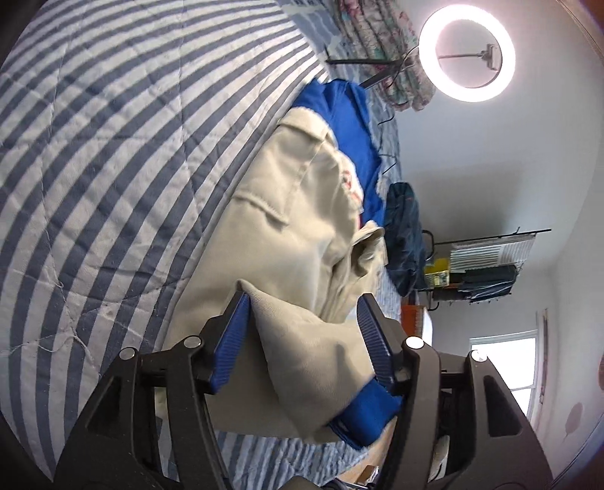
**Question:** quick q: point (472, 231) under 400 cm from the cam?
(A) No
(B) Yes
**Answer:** B

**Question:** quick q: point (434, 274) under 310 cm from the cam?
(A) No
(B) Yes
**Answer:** B

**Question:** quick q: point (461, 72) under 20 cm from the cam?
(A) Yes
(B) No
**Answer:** B

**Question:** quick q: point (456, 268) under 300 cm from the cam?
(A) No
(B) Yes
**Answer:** B

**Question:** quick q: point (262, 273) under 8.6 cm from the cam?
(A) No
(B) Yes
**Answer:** A

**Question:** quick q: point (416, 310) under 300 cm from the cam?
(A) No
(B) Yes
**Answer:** B

